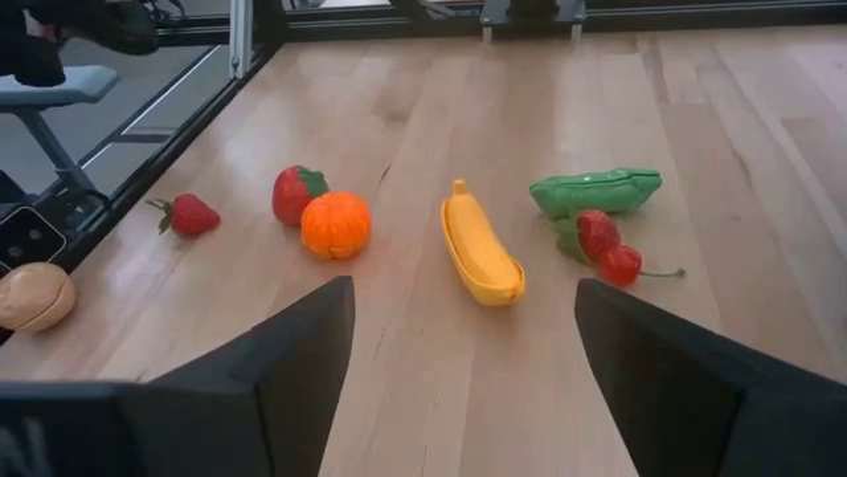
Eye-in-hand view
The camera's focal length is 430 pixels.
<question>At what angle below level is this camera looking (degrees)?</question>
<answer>46°.</answer>
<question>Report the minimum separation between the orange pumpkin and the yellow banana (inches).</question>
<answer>2 in.</answer>
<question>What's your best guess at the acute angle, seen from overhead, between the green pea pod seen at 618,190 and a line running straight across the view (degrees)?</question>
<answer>5°.</answer>
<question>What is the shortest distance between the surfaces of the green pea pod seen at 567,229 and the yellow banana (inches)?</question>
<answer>2 in.</answer>
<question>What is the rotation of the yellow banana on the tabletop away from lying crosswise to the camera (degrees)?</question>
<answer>70°.</answer>
